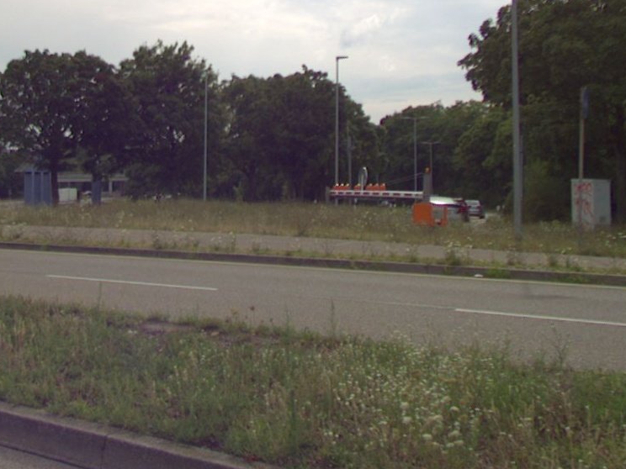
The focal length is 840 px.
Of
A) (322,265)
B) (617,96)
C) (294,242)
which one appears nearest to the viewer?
(322,265)

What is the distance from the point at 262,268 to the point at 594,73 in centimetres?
2641

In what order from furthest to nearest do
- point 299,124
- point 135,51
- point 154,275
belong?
point 135,51, point 299,124, point 154,275

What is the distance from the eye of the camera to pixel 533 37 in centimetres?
3447

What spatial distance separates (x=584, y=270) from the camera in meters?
13.3

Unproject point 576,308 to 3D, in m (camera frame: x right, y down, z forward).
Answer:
(2.65, 0.71, 9.71)

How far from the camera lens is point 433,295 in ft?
34.4

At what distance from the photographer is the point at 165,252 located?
15994 millimetres

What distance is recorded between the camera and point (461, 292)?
35.2ft

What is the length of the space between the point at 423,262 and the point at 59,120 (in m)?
41.0

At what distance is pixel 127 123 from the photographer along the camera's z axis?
55015 mm

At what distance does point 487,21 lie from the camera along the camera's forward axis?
38.6 m

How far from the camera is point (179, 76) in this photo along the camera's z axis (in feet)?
202

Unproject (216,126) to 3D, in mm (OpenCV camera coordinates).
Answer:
(-6986, -7584, 60627)

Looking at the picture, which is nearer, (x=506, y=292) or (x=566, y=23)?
(x=506, y=292)

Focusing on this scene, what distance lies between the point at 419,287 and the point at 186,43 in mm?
53196

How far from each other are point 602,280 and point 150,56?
54127mm

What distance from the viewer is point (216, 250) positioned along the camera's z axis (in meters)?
15.6

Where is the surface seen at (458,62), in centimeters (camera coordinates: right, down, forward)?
(638, -760, 3970)

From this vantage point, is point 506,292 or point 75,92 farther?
point 75,92

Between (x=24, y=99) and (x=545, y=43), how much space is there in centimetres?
3163

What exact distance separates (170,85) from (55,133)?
1203 cm
